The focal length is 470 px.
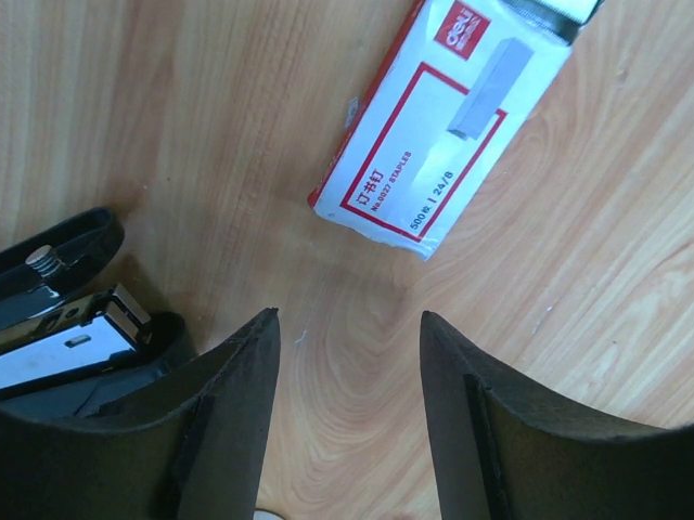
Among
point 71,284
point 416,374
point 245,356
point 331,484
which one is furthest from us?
point 331,484

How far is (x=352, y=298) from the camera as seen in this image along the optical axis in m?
0.160

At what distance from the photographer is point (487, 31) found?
0.110 meters

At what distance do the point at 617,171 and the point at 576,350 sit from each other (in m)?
0.073

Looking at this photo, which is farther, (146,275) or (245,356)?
(146,275)

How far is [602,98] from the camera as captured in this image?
0.132 meters

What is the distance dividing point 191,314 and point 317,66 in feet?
0.295

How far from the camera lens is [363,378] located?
17.9cm

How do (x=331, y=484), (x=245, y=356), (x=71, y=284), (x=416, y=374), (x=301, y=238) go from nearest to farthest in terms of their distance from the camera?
(x=245, y=356)
(x=71, y=284)
(x=301, y=238)
(x=416, y=374)
(x=331, y=484)

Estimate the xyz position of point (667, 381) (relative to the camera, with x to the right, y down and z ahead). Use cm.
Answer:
(13.4, 5.1, 19.2)

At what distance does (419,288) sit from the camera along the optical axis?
160 millimetres

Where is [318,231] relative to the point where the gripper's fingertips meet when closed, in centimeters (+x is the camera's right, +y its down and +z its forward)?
(-1.0, -2.8, -0.3)

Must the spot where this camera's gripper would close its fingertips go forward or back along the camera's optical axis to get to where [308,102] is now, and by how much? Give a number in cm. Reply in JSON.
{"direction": "back", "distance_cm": 2.2}

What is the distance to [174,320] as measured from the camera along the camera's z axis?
149 mm

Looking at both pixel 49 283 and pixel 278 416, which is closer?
pixel 49 283

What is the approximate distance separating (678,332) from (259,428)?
0.164m

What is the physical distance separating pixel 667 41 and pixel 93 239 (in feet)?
0.540

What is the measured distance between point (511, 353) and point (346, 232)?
83mm

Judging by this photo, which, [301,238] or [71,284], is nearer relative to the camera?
[71,284]

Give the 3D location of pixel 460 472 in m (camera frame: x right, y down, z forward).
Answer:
(0.023, 0.043, 0.093)

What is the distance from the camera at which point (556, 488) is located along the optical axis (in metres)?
0.054

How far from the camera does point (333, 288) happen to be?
0.158 meters

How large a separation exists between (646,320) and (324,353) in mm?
122

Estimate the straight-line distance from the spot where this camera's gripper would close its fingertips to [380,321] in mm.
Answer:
20

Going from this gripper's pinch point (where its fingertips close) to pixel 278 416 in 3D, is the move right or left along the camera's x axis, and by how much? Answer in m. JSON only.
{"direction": "left", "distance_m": 0.028}

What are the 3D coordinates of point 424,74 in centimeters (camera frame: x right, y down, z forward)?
(1.9, -4.5, 11.4)

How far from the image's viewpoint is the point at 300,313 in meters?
0.161
